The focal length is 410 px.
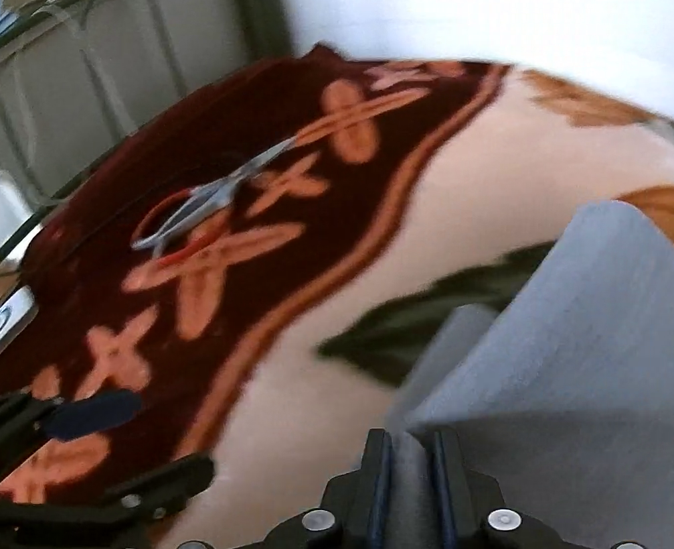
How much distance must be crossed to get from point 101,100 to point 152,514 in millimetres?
620

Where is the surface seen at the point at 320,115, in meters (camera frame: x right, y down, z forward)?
(-0.027, -0.202, 0.501)

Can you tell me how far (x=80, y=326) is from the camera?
1.131ft

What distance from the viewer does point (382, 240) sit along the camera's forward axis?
1.109 ft

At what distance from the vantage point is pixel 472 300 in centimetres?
27.5

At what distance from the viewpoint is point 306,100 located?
0.53 metres

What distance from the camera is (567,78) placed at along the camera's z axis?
49.0 cm

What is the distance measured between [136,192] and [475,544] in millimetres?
499

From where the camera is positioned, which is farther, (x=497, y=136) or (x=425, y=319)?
(x=497, y=136)

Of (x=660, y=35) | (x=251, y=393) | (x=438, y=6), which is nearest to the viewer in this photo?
(x=251, y=393)

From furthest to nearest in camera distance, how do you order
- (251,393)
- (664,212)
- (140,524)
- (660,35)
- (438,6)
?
(438,6), (660,35), (664,212), (251,393), (140,524)

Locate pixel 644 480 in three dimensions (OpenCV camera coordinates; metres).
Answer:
(0.115, 0.076, 0.109)

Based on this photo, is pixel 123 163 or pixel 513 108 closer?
pixel 513 108

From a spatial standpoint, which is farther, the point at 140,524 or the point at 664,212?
the point at 664,212

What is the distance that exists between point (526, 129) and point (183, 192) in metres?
0.38

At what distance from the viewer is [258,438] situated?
0.754 feet

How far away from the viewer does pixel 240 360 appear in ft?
0.91

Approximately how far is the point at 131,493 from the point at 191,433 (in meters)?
0.12

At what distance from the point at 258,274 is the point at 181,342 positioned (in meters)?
0.08

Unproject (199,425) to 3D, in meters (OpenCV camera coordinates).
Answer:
(-0.093, 0.093, 0.246)

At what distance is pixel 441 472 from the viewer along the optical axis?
85mm

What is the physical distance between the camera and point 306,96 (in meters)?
0.53

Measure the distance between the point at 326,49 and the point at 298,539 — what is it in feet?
2.61
